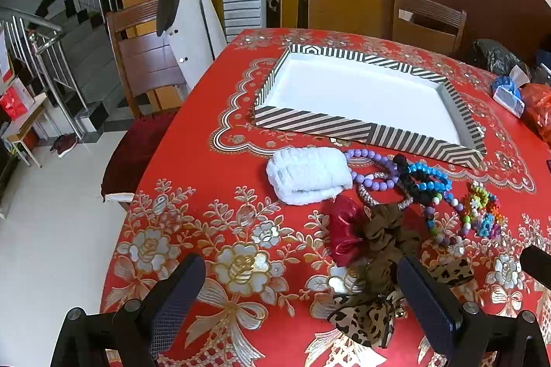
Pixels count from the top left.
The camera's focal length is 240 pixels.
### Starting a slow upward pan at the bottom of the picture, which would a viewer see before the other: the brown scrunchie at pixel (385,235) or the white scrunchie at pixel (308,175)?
the brown scrunchie

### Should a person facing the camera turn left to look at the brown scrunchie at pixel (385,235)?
yes

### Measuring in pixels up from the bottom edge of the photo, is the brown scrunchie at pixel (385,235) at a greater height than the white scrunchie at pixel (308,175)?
no

